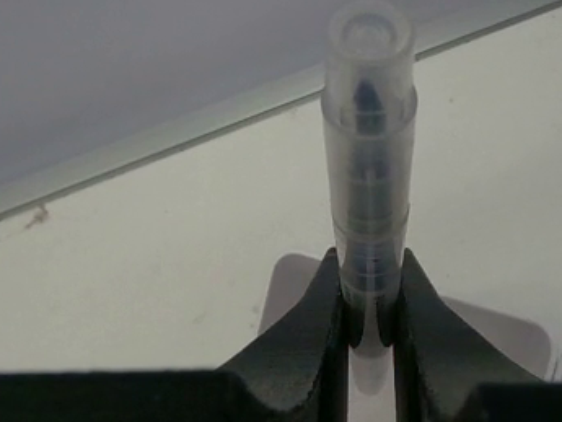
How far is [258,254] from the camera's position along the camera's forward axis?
1.216 ft

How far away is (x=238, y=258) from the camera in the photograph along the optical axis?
0.373 metres

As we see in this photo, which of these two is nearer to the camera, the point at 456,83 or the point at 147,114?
the point at 456,83

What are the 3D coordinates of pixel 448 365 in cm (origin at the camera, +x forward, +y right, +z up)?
(8.2, 2.2, -2.0)

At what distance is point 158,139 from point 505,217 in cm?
22.9

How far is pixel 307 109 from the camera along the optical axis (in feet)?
1.330

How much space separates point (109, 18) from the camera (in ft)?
1.188

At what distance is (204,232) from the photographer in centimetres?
38.6

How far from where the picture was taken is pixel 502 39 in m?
0.388

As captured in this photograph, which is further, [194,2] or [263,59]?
[263,59]

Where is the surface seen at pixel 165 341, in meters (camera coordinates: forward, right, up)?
(0.365, -0.061, -0.070)

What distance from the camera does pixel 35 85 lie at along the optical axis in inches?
15.36

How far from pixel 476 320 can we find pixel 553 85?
228mm

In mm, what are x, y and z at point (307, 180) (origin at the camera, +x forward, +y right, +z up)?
(382, 16, 19)

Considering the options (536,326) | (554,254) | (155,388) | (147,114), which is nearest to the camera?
(155,388)

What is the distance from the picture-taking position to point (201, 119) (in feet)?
1.423

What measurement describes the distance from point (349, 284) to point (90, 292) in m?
0.298

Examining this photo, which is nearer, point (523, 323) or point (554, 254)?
point (523, 323)

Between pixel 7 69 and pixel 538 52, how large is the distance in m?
0.310

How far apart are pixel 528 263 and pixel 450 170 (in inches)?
2.76

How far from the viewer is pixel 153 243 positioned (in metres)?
0.392

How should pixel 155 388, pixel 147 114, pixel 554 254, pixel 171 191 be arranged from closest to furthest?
1. pixel 155 388
2. pixel 554 254
3. pixel 171 191
4. pixel 147 114

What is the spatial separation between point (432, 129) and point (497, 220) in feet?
0.230
